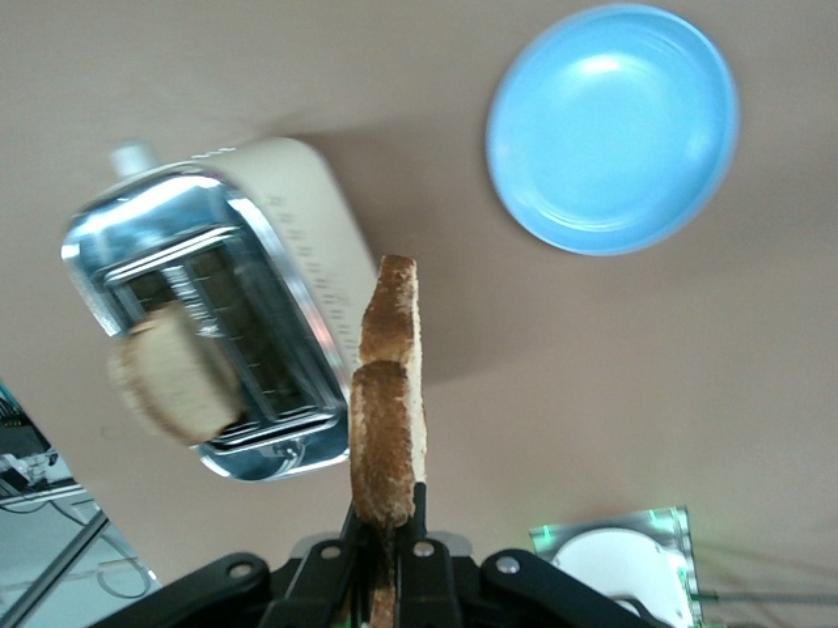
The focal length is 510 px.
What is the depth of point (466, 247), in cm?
50.2
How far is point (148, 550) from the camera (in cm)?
75.7
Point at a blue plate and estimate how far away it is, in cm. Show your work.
Location: (612, 131)
Edge pixels: (529, 46), (695, 213)
Apparent span = √((695 - 529)² + (213 - 46)²) = 235 px
Physical span ≈ 20.4 cm
Depth = focal length × physical span / apparent span = 510 × 20.4 / 235 = 44.3 cm
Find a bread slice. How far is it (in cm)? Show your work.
Location: (173, 373)
Edge pixels: (135, 327), (219, 432)
Apparent span = √((219 - 135)² + (432 - 327)²) = 134 px
Physical span ≈ 9.7 cm
Depth = focal length × physical span / apparent span = 510 × 9.7 / 134 = 36.9 cm
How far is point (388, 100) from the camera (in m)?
0.450
